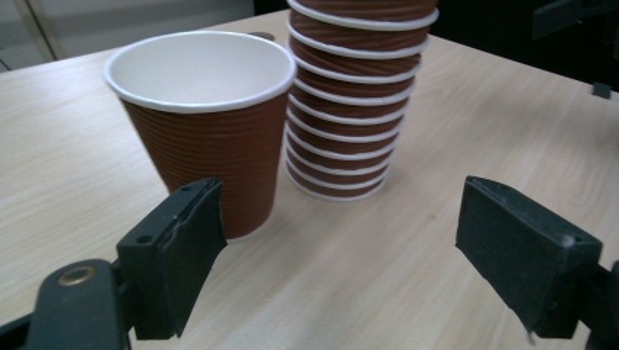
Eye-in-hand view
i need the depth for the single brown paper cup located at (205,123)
~5.3 in
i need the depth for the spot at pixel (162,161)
~6.2 in
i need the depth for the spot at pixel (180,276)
~2.7 in
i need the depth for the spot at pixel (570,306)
~2.4 in
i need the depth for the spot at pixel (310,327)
~6.7 in
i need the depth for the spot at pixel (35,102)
~12.2 in
